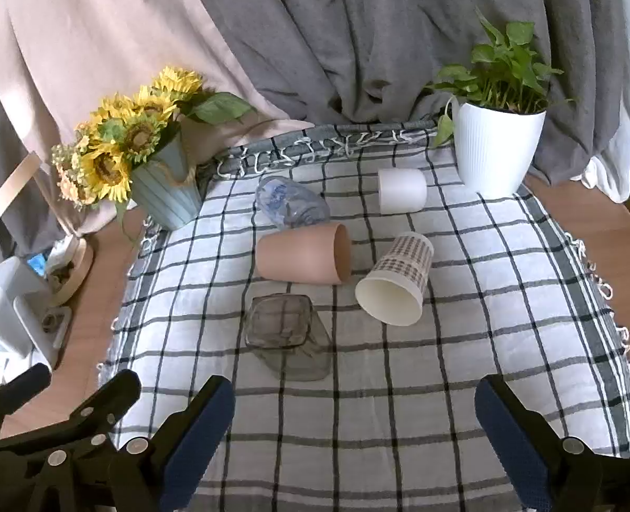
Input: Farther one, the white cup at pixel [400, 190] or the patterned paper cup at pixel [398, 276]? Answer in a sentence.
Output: Comparing the patterned paper cup at pixel [398, 276] and the white cup at pixel [400, 190], the more distant object is the white cup.
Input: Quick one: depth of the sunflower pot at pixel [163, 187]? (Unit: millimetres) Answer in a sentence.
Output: Measured from the camera, the sunflower pot at pixel [163, 187] is 494 millimetres away.
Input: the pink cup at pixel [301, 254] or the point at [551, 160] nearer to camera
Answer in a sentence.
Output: Between the pink cup at pixel [301, 254] and the point at [551, 160], the one that comes first in depth is the pink cup at pixel [301, 254].
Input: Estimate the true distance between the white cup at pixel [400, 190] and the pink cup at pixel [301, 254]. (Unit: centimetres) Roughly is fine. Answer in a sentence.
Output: In the real scene, the white cup at pixel [400, 190] and the pink cup at pixel [301, 254] are separated by 16 centimetres, point to point.
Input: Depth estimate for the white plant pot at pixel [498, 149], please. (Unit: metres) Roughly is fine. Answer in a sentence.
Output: The white plant pot at pixel [498, 149] is at a depth of 0.37 metres.
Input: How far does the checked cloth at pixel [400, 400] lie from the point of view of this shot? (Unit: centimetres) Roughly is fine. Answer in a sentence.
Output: The camera is separated from the checked cloth at pixel [400, 400] by 29 centimetres.
